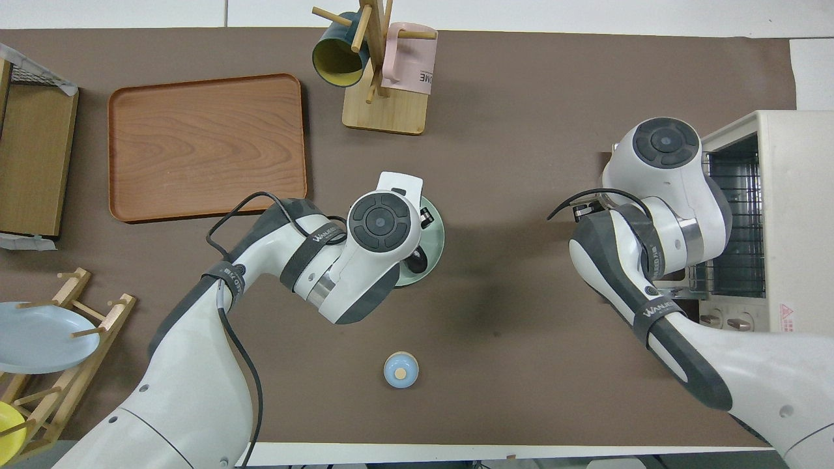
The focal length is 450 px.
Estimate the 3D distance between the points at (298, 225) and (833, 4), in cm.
113.2
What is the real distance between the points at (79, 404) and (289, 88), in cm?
70.3
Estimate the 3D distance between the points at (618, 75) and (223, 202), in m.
0.81
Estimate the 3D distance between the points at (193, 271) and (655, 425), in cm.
90.3
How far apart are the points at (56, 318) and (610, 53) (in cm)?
115.1
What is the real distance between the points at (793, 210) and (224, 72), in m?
1.00
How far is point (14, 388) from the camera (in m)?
0.81
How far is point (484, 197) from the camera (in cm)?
85.7
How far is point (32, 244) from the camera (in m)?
0.83
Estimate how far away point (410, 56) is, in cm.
67.7
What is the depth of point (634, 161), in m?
0.51
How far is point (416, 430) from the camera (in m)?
0.82
